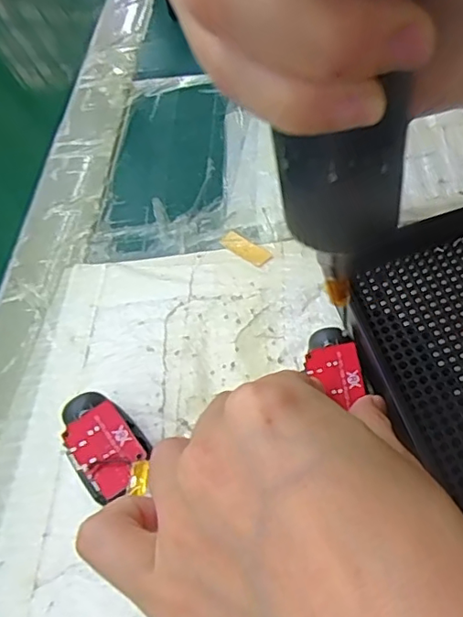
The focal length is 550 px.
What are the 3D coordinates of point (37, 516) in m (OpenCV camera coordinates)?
(-0.068, 0.080, 0.226)

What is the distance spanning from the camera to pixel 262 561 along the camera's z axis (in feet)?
0.383

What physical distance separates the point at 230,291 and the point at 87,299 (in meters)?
0.071

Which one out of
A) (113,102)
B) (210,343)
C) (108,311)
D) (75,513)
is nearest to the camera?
(75,513)

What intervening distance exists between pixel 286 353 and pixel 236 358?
0.073 feet

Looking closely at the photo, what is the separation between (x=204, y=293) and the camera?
0.913 feet

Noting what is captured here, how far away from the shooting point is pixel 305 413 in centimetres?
13.1

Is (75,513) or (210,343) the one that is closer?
(75,513)

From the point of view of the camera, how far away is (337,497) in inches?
4.49

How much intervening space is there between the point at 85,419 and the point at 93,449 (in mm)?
13

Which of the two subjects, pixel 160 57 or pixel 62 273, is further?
pixel 160 57

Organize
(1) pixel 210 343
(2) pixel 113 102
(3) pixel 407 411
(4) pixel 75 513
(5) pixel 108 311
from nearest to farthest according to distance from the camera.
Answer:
1. (3) pixel 407 411
2. (4) pixel 75 513
3. (1) pixel 210 343
4. (5) pixel 108 311
5. (2) pixel 113 102

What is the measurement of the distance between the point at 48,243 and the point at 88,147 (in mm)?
84

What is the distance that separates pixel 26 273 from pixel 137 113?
146 millimetres

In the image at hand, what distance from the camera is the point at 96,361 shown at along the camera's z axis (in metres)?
0.270

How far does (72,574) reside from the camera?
0.208 m

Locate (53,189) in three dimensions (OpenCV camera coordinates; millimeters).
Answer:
(-95, -66, 362)

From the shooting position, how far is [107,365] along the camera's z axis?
266 mm

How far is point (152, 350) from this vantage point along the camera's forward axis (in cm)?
26.3

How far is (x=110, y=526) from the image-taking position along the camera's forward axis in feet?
0.499

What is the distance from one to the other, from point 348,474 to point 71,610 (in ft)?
0.432

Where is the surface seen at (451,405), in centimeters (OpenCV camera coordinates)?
(8.2, 3.7, 19.0)
